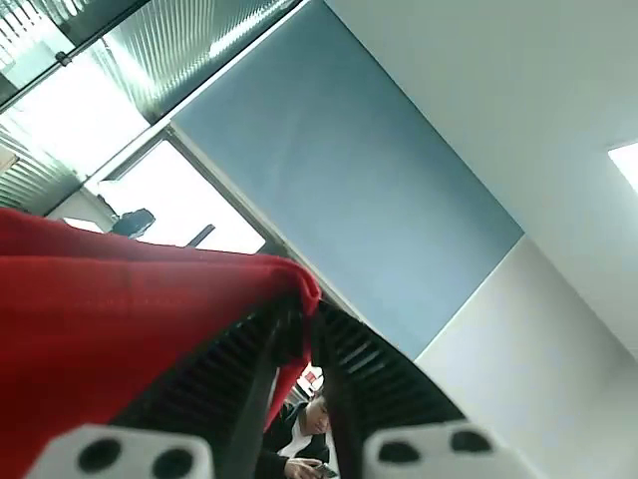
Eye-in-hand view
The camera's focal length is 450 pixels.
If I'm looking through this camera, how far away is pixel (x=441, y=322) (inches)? 106.2 in.
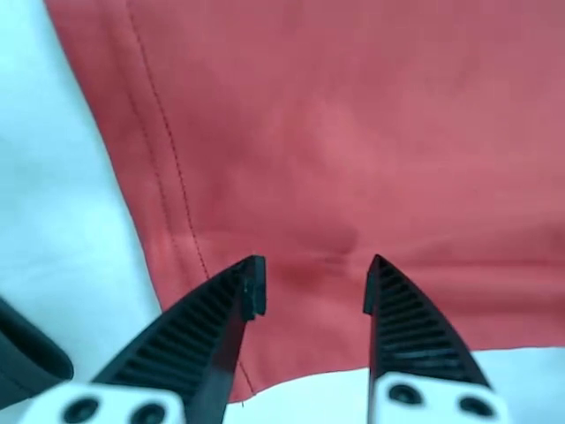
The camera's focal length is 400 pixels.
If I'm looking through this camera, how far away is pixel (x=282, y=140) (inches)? 5.2 in.
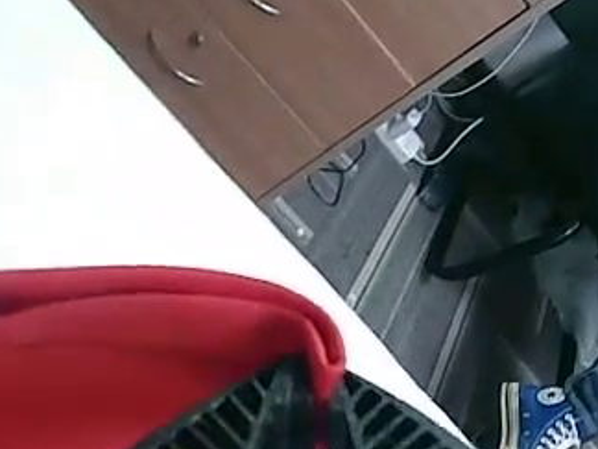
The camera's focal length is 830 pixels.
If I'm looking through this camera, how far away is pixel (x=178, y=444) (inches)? 4.4 in.
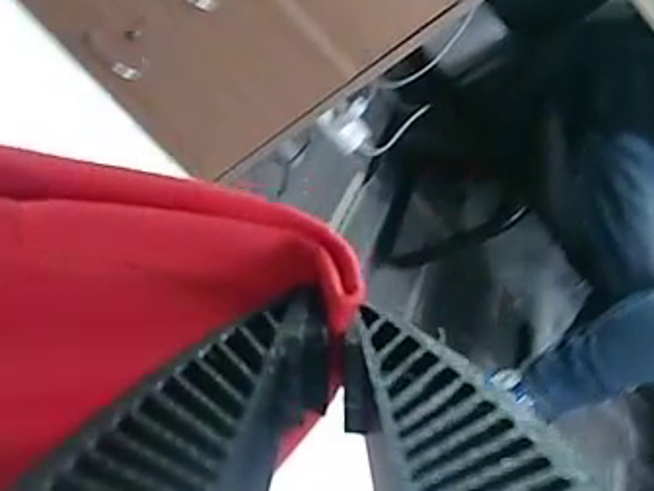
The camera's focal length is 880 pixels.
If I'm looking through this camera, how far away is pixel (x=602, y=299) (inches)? 59.8 in.
